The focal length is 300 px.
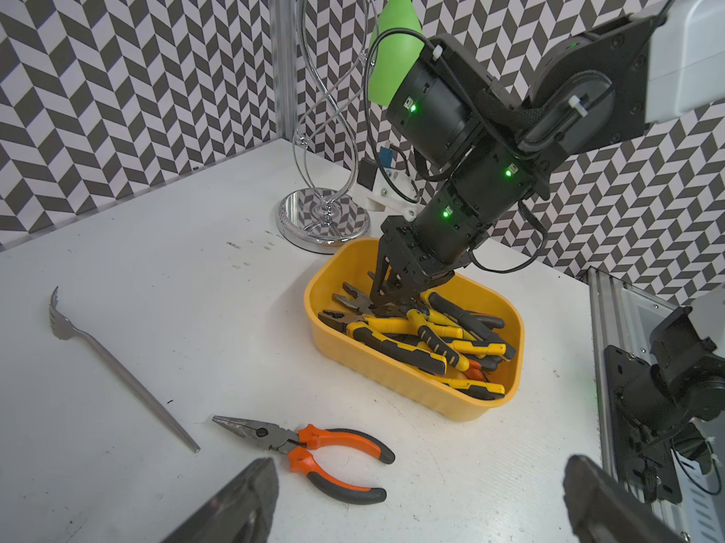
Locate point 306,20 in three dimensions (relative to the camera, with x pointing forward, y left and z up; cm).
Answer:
(60.7, 9.3, 42.8)

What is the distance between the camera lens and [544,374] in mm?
373

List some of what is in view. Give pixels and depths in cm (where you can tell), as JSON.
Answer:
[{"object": "chrome wire stand", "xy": [321, 221]}, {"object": "thin grey utensil", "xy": [123, 372], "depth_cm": 31.7}, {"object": "yellow storage box", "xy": [392, 377], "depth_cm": 30.2}]

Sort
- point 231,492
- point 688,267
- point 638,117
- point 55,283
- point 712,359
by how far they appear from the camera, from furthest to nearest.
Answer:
point 688,267 > point 55,283 > point 712,359 > point 638,117 > point 231,492

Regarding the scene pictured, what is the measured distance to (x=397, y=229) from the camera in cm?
29.2

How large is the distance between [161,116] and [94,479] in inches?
17.48

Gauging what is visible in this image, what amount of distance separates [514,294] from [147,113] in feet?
1.965

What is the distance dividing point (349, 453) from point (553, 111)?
30.7 centimetres

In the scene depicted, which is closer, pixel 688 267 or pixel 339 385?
pixel 339 385

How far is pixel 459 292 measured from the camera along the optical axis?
40.0cm

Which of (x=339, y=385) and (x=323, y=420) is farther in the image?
(x=339, y=385)

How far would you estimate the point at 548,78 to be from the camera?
0.181 meters

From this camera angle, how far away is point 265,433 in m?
0.286

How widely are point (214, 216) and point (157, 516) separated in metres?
0.362

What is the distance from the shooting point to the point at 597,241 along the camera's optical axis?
531 mm

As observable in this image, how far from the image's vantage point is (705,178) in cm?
41.4

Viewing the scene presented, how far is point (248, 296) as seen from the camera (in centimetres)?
40.0

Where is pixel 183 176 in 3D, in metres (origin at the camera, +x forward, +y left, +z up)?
(0.564, 0.288, 0.144)
